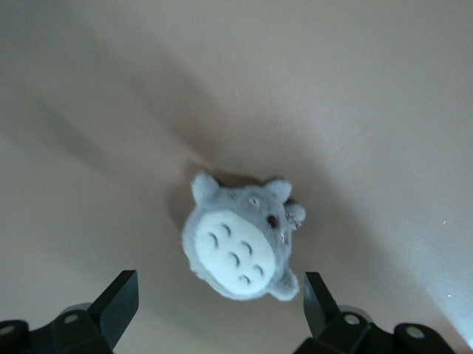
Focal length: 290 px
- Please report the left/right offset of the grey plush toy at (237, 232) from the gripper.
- It comes to 0.9 cm right.
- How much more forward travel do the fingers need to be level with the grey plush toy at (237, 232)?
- 5.1 cm more.
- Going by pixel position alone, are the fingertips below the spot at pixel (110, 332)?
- No.
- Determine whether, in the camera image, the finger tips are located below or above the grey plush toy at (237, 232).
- In the camera image, the finger tips are below the grey plush toy at (237, 232).
